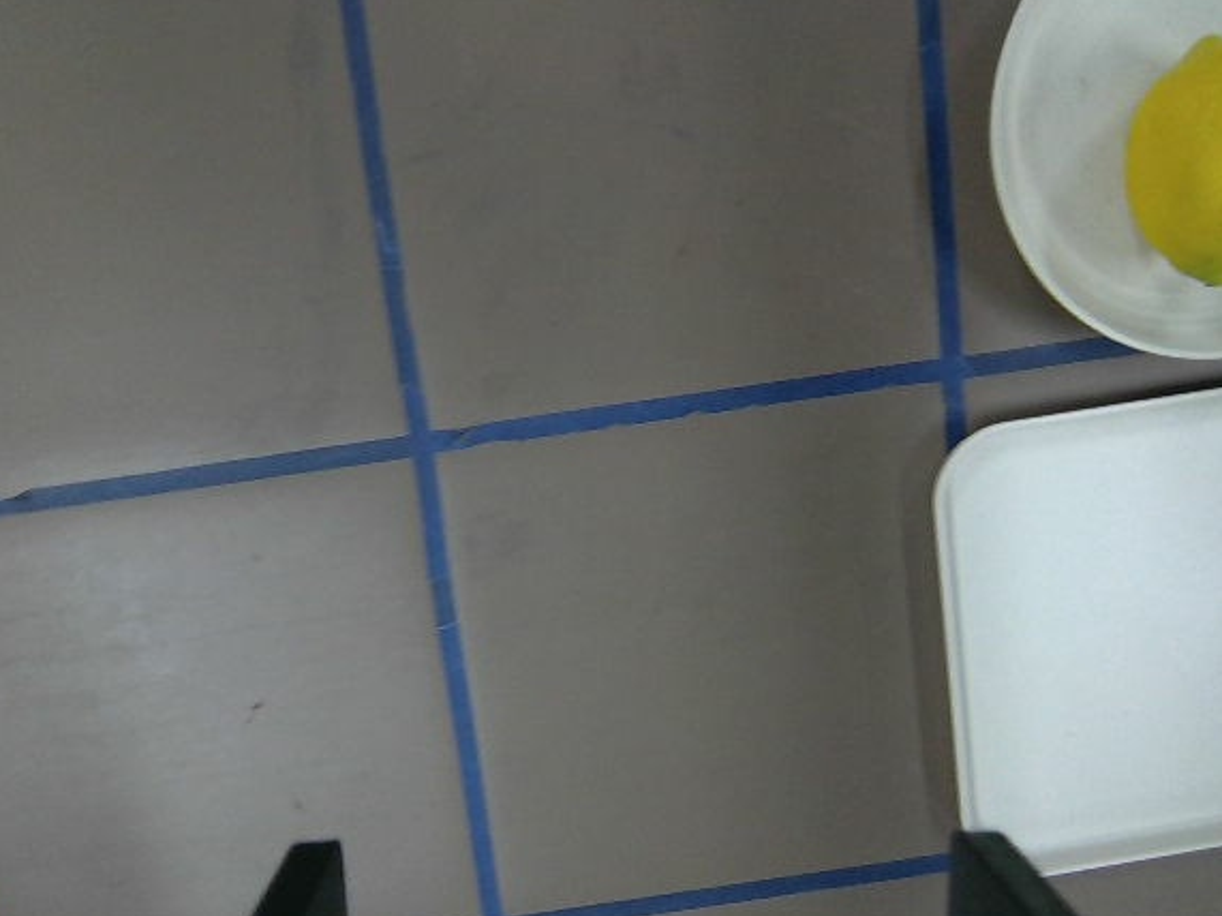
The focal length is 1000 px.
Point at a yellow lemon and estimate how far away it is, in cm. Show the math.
Location: (1188, 161)
Edge pixels: (1186, 54), (1186, 275)
Apparent size = 275 - 54 = 221 px
Real size: about 8.8 cm
Depth = focal length * real size / apparent size = 1000 * 8.8 / 221 = 39.8 cm
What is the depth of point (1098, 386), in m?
0.45
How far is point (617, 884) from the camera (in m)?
0.49
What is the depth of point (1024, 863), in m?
0.13
